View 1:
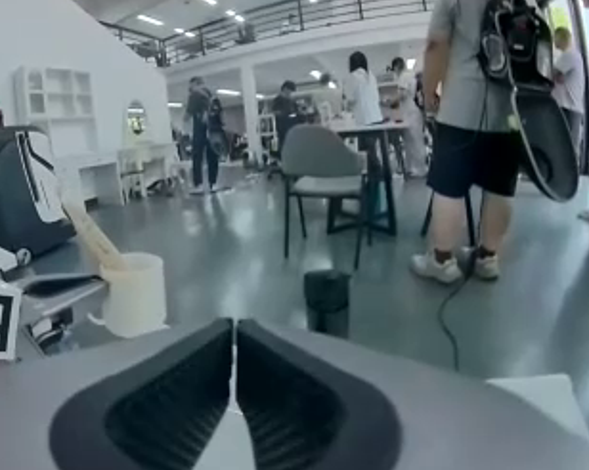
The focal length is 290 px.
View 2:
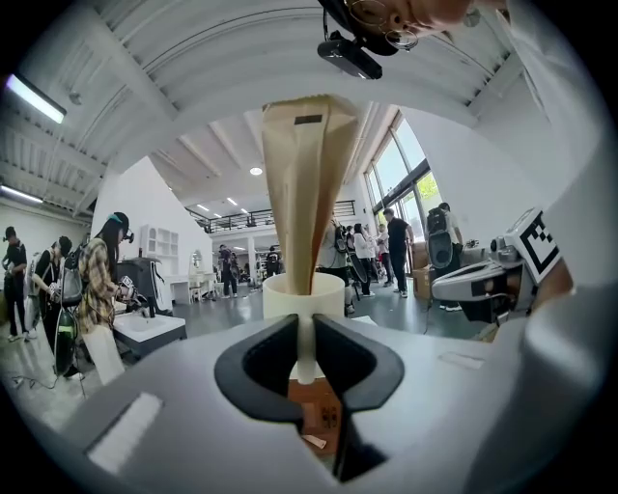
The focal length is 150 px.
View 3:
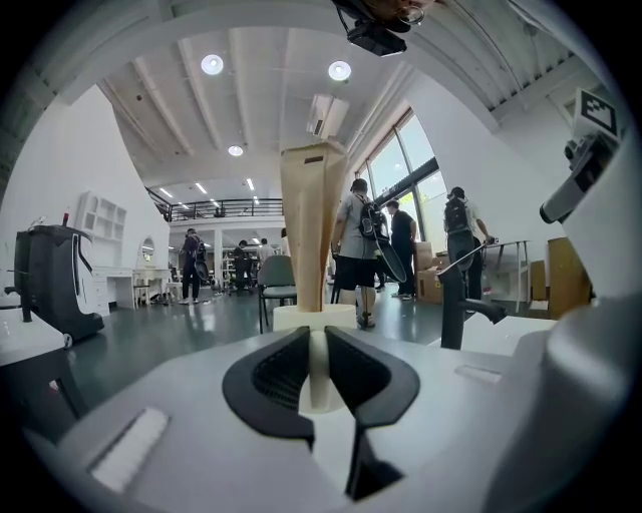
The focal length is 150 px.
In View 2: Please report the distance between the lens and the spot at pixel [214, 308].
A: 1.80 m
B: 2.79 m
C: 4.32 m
B
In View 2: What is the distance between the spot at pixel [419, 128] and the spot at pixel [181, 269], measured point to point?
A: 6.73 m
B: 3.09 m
A
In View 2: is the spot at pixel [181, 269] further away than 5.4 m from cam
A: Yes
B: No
B
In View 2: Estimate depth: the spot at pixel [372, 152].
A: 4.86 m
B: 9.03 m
A
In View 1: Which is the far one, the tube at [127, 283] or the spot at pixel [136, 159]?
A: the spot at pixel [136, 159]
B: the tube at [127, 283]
A
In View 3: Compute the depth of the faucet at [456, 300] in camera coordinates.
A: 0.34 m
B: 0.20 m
B
